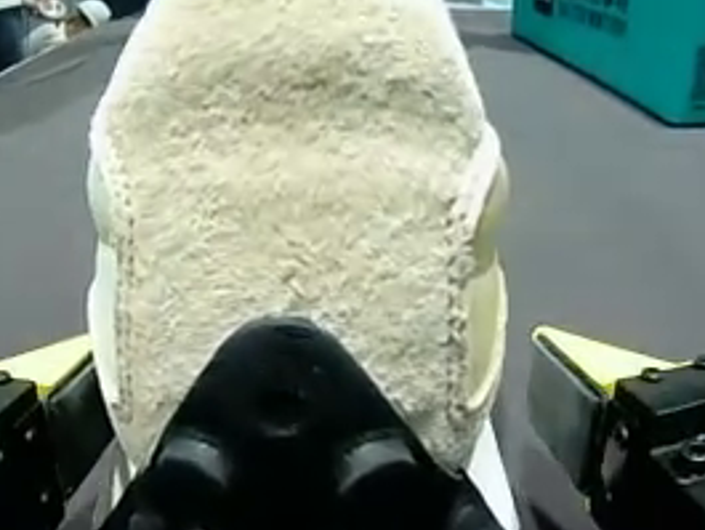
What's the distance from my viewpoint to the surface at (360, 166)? The depth is 6.0 centimeters.
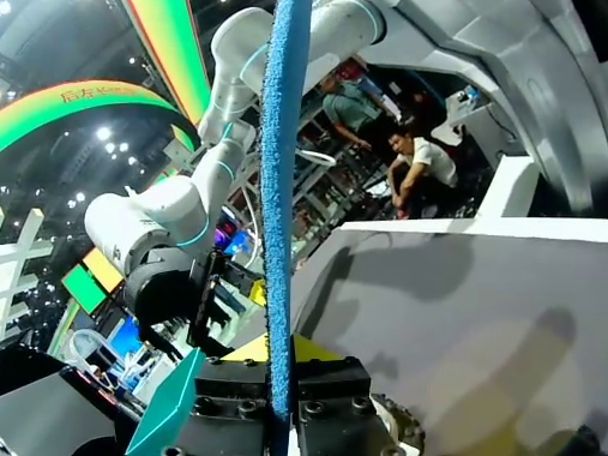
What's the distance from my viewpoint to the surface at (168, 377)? The depth is 65.8 centimeters.
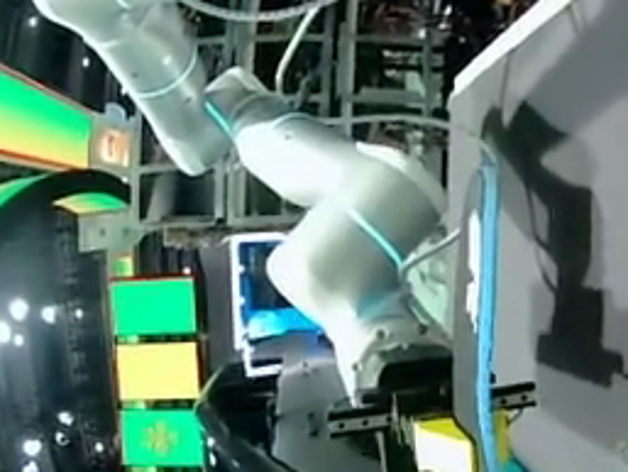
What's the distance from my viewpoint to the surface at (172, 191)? The depth is 235.3 centimeters.
